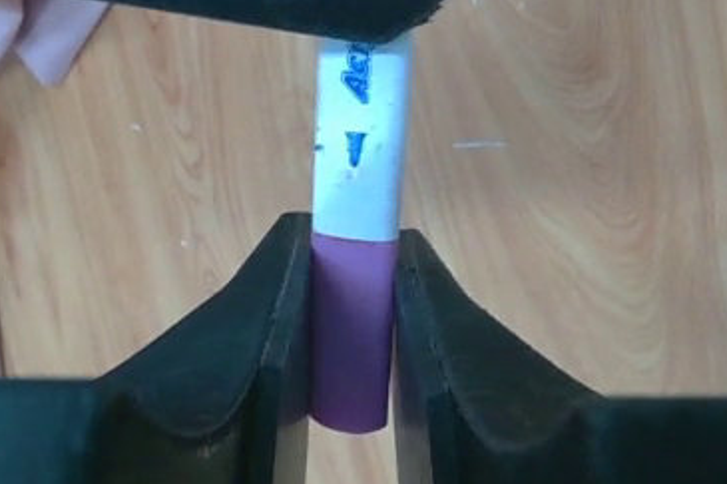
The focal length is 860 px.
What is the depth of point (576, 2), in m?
0.288
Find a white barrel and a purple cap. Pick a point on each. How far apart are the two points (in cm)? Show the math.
White barrel: at (367, 152), depth: about 11.7 cm
Purple cap: at (353, 341), depth: about 12.1 cm
Gap in the image plane: about 2.7 cm
Depth gap = 12.1 - 11.7 = 0.4 cm
Total distance = sqrt(gap in the image plane^2 + depth gap^2) = sqrt(2.7^2 + 0.4^2) = 2.7 cm
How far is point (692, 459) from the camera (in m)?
0.033
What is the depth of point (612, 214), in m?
0.297
